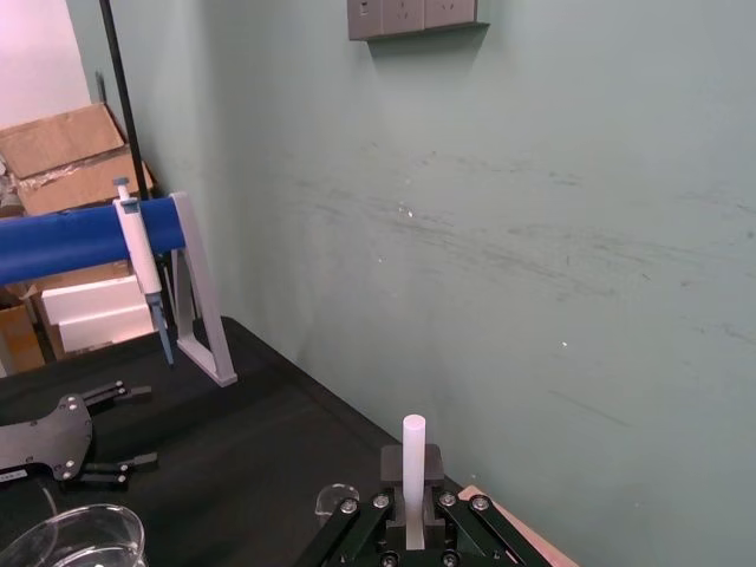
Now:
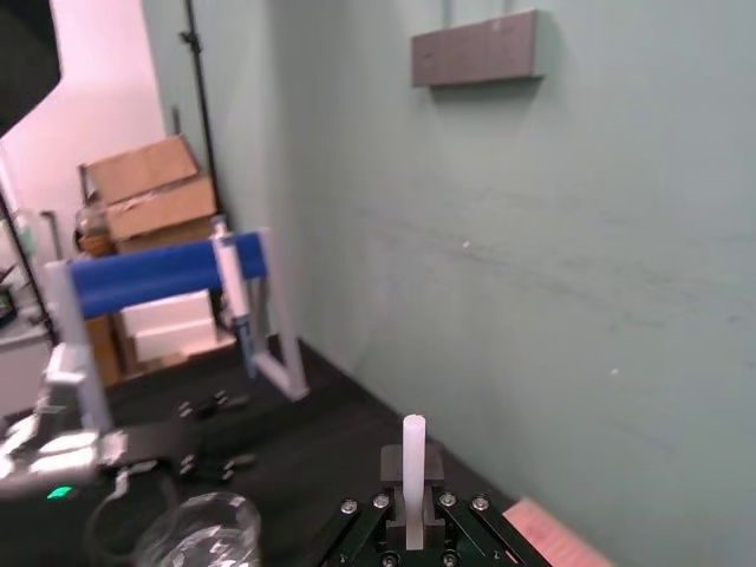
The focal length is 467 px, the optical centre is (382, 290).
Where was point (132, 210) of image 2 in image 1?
[49, 186]
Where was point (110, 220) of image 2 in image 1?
[23, 196]
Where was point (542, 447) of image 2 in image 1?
[492, 426]
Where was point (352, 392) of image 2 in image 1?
[287, 376]
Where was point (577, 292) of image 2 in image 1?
[525, 262]
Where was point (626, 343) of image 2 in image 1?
[577, 314]
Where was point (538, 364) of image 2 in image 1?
[486, 340]
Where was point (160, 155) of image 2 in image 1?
[79, 124]
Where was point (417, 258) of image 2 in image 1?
[360, 231]
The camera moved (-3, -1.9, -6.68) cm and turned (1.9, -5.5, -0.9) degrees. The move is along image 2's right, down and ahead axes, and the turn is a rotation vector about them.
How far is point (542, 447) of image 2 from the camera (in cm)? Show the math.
Same point in image 1: (492, 426)
Lens distortion: small
Without the rotation = (492, 426) rotated by (-1.9, 5.5, 0.9) degrees = (540, 449)
Shift in x = 540 - 542 = -2 px, too small to triangulate
Depth by eye ≈ 88.3 cm
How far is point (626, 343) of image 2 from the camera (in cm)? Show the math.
Same point in image 1: (577, 314)
Lens distortion: small
Without the rotation = (577, 314) rotated by (-1.9, 5.5, 0.9) degrees = (632, 335)
Shift in y = 335 - 343 = -8 px, too small to triangulate
Depth by eye ≈ 69.4 cm
